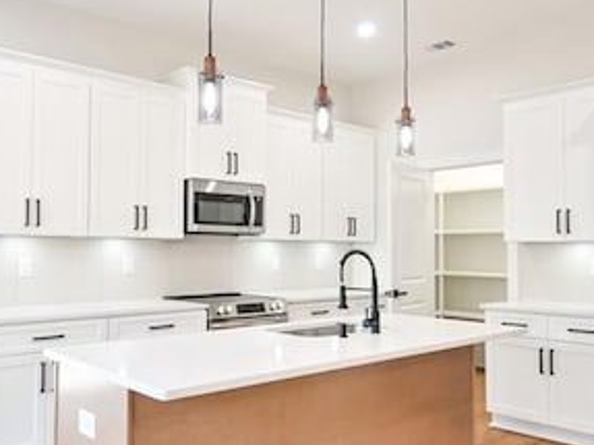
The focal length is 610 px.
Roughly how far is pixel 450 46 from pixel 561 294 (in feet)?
7.68

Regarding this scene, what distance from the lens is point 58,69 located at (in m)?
4.11

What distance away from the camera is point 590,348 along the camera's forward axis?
4270 mm

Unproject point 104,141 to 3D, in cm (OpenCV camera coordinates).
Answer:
(-139, -58, 433)

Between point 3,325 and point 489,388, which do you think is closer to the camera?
point 3,325

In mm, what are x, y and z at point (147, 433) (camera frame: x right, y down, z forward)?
(-520, 733, 2088)

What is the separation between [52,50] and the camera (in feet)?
14.8

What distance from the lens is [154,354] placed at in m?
2.39

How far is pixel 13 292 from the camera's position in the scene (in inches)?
165

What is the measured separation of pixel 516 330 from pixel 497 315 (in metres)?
1.55

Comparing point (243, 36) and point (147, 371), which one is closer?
point (147, 371)

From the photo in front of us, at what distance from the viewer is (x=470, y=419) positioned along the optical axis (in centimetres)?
354

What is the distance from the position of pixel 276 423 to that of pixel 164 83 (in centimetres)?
328

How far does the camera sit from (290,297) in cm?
539

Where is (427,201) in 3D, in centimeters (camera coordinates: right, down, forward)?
(138, -22, 664)

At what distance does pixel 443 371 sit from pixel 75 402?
196 centimetres

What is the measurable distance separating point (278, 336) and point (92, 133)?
2227mm

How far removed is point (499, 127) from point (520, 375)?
2.18 m

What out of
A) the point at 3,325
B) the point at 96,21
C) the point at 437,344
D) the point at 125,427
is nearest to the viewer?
the point at 125,427

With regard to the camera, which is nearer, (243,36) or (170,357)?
(170,357)

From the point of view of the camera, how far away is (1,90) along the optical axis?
383cm

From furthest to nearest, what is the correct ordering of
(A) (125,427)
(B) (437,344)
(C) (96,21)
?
(C) (96,21) > (B) (437,344) > (A) (125,427)

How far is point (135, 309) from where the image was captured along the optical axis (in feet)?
13.8
